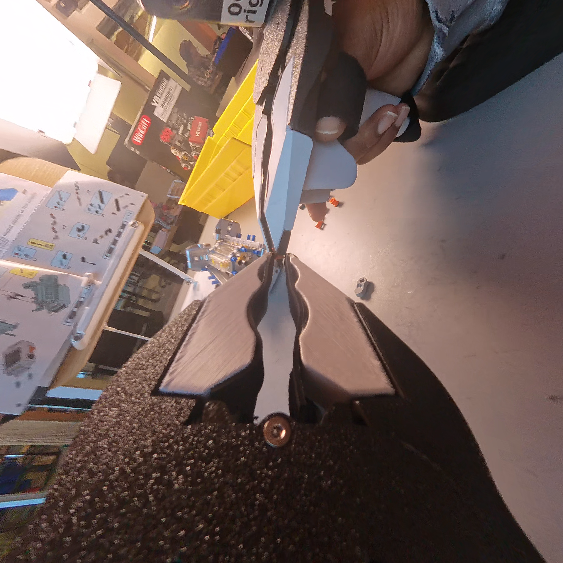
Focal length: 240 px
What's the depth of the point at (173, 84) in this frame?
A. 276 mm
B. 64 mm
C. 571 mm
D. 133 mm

C

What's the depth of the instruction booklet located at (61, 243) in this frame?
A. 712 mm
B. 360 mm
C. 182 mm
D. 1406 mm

B

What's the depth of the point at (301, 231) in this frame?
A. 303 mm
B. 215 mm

A

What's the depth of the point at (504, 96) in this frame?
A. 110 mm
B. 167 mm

B

